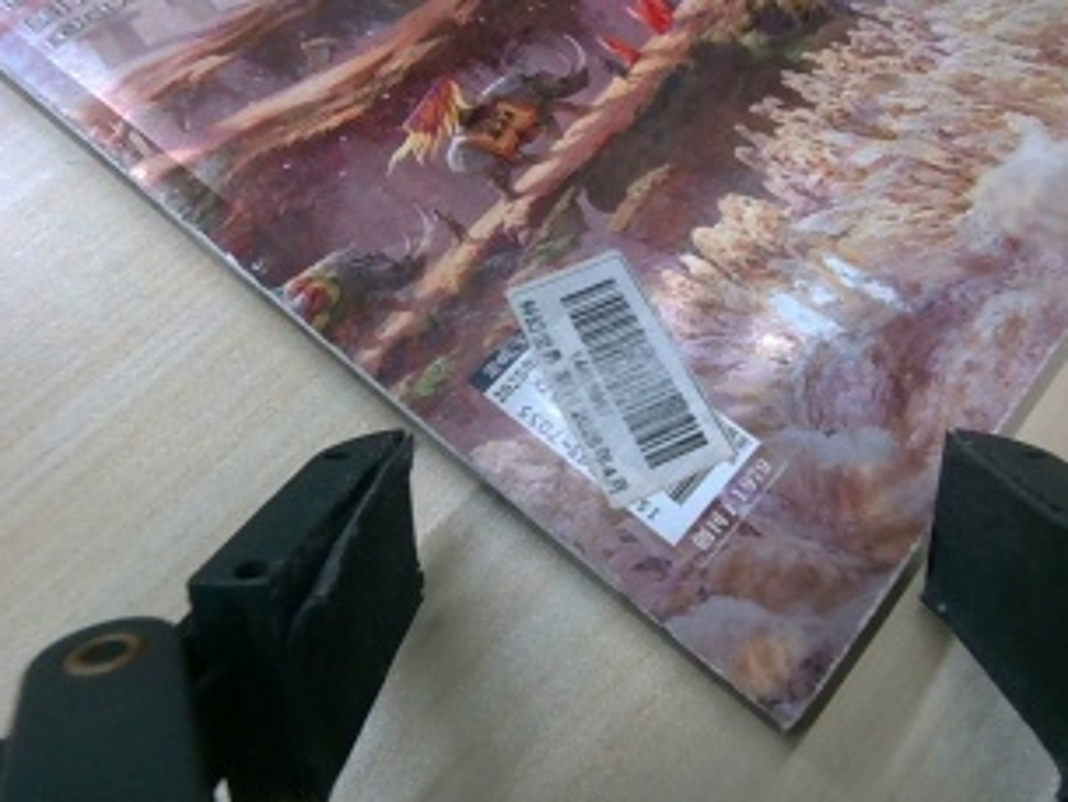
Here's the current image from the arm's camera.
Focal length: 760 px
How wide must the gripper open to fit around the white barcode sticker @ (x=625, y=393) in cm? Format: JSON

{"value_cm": 2}

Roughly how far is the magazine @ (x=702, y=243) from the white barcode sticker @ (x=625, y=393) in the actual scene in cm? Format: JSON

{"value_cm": 3}

